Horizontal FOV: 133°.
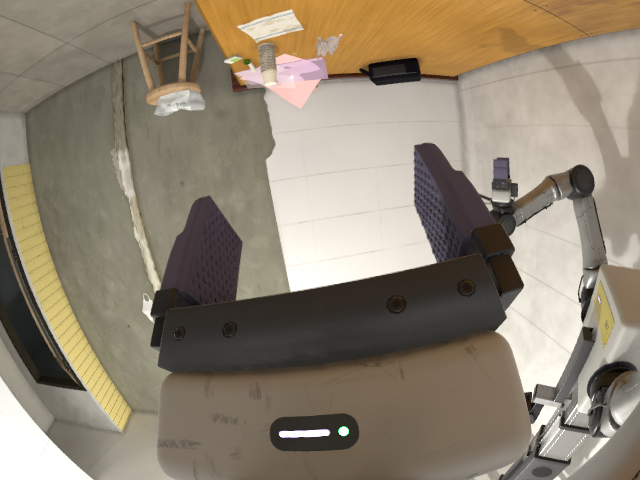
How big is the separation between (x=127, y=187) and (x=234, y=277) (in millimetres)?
1651

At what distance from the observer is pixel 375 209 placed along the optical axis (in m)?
1.577

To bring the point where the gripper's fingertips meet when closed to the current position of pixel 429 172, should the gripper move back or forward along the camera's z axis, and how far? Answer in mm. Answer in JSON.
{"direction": "back", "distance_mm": 33}

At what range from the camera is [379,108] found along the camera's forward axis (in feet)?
4.611

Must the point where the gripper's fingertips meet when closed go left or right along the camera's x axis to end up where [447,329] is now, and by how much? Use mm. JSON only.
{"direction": "right", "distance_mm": 30}

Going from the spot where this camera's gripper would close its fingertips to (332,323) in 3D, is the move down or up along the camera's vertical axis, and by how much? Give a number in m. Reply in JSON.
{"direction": "down", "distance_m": 0.040}

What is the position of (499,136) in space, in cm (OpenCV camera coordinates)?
(96.6, -55.7, 119.1)

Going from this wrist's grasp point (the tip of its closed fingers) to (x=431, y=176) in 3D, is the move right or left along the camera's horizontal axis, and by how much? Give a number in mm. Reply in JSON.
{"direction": "right", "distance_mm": 43}

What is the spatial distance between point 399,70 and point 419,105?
41.6 centimetres

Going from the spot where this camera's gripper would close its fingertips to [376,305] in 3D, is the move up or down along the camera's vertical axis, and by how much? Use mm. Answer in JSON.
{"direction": "down", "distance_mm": 35}

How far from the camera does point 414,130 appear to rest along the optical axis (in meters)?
1.468

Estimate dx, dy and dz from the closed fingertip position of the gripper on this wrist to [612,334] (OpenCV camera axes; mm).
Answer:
(602, 214, 178)

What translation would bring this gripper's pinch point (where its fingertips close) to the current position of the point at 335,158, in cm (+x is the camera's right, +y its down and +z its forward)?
(8.6, -42.6, 132.9)

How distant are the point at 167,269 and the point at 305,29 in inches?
36.11

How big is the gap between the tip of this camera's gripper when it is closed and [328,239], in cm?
146.1

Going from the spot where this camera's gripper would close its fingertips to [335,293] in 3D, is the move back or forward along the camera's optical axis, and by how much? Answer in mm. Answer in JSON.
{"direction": "back", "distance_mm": 62}

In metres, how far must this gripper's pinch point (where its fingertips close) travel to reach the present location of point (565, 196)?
0.872

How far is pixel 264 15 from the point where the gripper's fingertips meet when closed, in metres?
0.758

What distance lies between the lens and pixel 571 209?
2.699 ft

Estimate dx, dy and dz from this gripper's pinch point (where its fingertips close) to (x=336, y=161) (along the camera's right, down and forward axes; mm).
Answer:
(92, -410, 1335)
